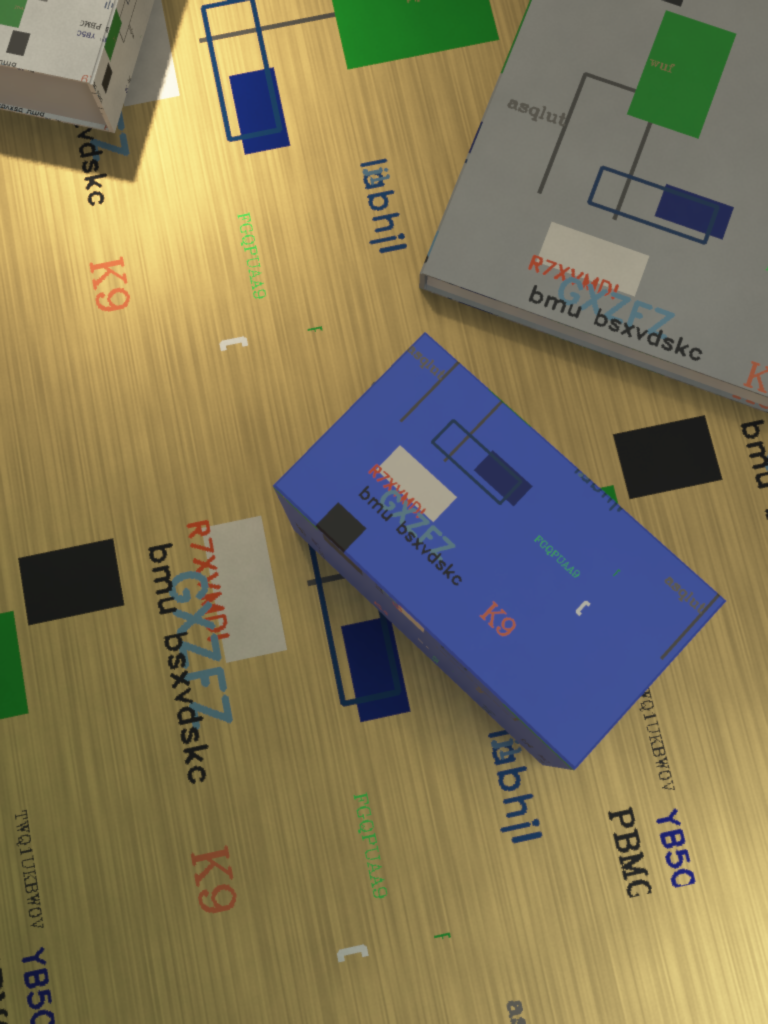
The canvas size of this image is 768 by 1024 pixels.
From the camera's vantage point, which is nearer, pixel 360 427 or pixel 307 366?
pixel 360 427

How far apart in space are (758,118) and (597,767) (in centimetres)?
25.3

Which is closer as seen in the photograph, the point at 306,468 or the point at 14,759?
the point at 306,468

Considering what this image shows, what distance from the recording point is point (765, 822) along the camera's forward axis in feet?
1.338

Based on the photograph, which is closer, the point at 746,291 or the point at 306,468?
the point at 306,468

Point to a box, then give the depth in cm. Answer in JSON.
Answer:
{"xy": [495, 554], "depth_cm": 34.9}

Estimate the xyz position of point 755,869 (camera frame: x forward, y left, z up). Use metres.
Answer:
(0.405, -0.130, -0.125)

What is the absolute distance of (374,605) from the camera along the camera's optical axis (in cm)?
42.0

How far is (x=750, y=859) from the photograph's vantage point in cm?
40.5

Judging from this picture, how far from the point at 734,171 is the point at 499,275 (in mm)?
99

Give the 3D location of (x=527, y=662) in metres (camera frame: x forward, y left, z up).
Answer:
(0.343, -0.043, -0.045)

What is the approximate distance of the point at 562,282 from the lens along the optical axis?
43.1 cm

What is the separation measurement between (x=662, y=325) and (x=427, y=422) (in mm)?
121

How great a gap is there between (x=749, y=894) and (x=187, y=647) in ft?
0.712

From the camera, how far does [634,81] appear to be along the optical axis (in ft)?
1.467

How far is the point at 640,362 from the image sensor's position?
0.440 metres

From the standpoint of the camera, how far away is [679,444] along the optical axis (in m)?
0.435

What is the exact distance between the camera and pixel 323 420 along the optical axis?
43.8cm
